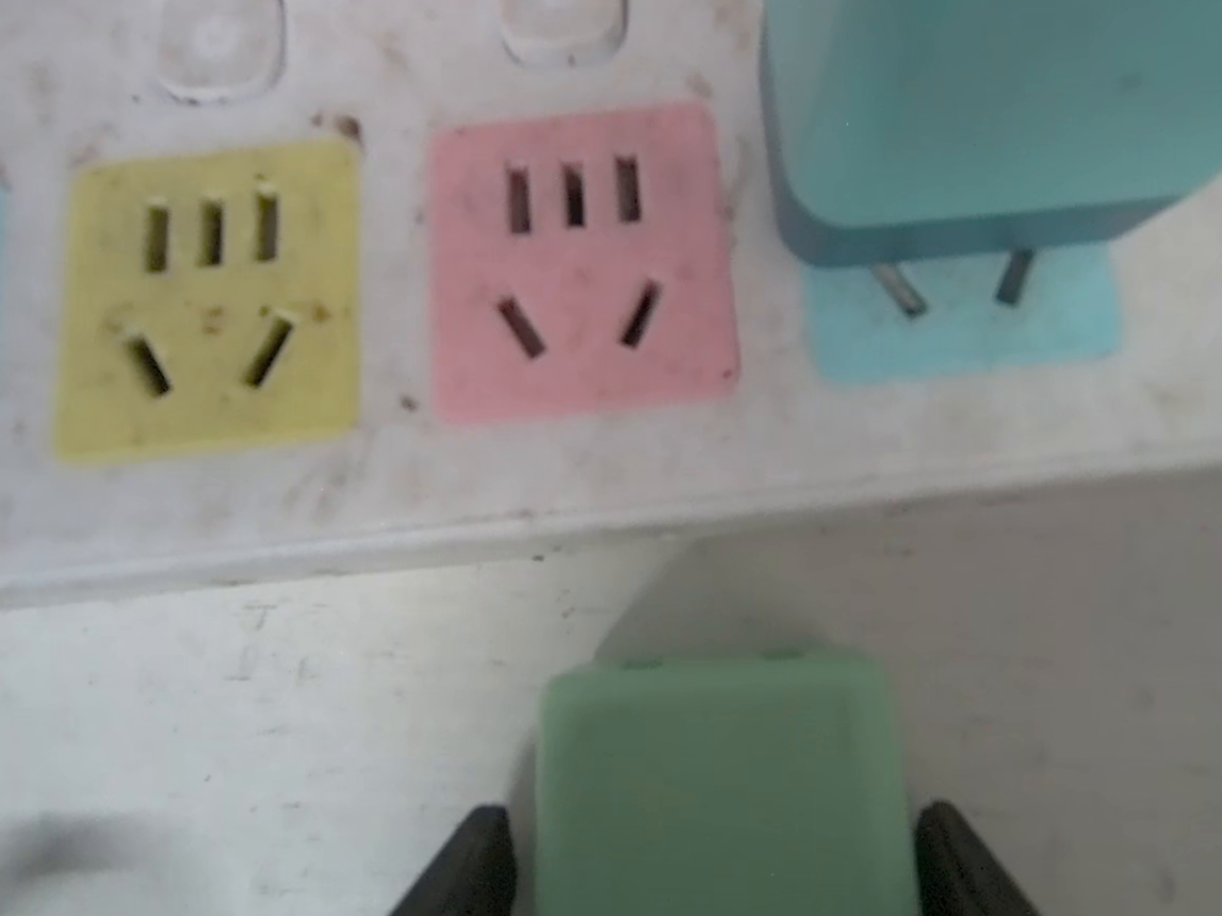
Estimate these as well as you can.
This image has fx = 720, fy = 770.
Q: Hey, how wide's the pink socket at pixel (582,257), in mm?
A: 34 mm
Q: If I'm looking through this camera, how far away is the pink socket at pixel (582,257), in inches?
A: 3.2 in
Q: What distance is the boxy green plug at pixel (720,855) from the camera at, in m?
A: 0.076 m
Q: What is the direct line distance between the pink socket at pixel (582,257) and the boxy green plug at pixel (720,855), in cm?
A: 6.3 cm
